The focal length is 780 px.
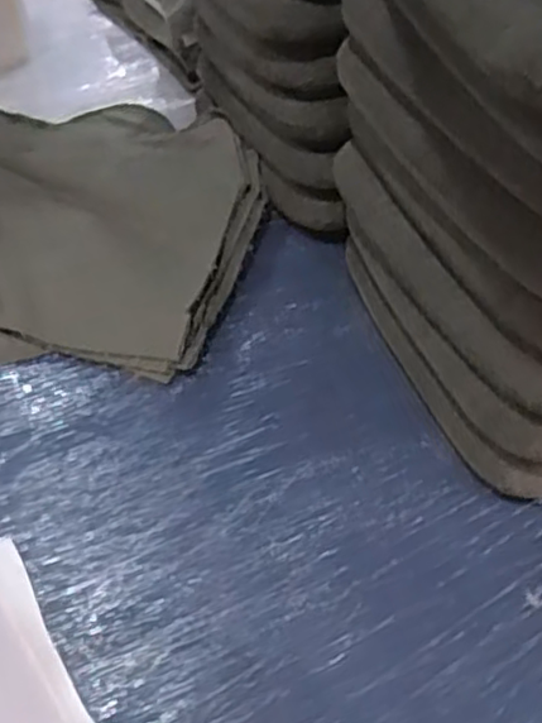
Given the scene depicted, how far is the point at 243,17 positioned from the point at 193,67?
14.18 inches

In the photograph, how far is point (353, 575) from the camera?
759 millimetres

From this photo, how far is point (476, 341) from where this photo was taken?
29.33 inches

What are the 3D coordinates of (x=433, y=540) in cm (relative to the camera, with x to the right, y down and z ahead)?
(16.4, 18.1, 78.2)

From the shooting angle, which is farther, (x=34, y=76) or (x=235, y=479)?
(x=34, y=76)

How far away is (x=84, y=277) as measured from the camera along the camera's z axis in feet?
3.24

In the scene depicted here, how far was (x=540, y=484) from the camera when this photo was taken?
0.77 meters

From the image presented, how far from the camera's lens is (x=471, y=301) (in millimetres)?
737

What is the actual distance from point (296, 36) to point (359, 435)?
45.8cm

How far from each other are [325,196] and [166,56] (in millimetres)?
580

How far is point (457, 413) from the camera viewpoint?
2.657 feet

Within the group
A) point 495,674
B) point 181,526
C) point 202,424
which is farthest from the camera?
point 202,424

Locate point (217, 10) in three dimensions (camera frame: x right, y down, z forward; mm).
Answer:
(-70, -459, 1037)

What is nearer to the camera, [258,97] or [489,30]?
[489,30]

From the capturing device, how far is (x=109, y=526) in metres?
0.80

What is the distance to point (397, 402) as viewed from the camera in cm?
89.4

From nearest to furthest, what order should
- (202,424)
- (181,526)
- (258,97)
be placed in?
(181,526) < (202,424) < (258,97)

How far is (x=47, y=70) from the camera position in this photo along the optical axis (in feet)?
4.71

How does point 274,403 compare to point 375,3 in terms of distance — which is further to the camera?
point 274,403

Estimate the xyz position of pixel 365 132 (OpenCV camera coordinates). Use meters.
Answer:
(0.103, -0.248, 0.853)

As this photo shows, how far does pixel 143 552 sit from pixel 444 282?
16.05 inches

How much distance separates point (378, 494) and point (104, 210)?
0.54m

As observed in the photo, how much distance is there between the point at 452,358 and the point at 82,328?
1.450 ft
